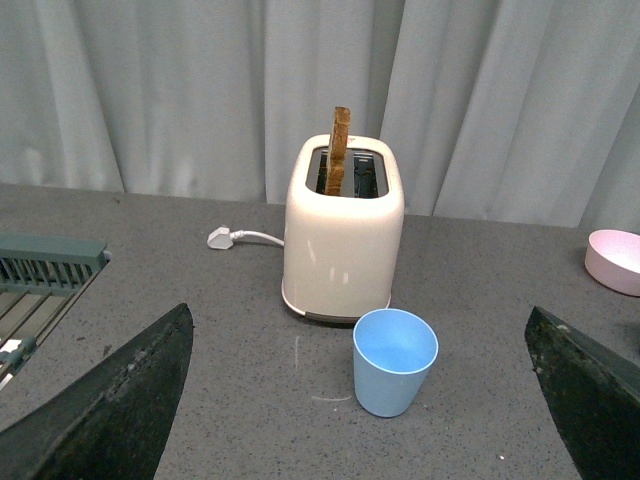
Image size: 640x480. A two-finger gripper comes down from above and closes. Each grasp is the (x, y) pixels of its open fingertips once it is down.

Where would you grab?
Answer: [[344, 346], [438, 373]]

